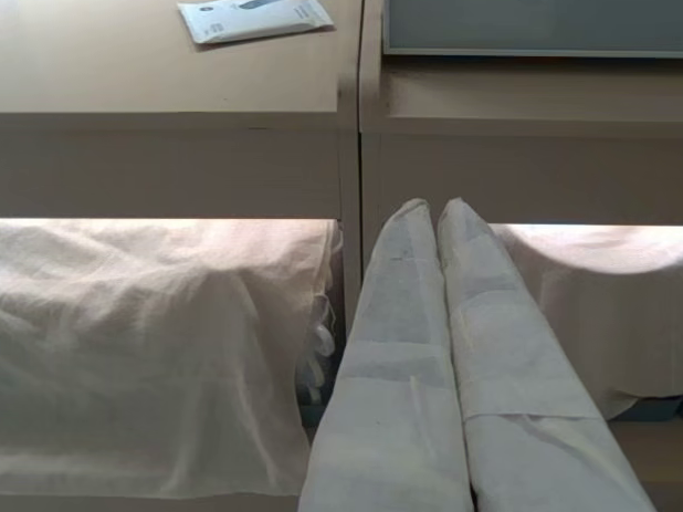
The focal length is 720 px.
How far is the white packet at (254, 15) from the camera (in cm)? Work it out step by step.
Physical size ≈ 11.9 cm
Edges: (187, 25), (322, 7)
Size in the image = sqrt((322 - 187)^2 + (25 - 7)^2) = 136 px
Depth = focal length * physical size / size in the image = 720 * 11.9 / 136 = 63.0 cm
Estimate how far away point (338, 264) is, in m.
0.849
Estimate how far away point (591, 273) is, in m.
0.777
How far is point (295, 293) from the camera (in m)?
0.825
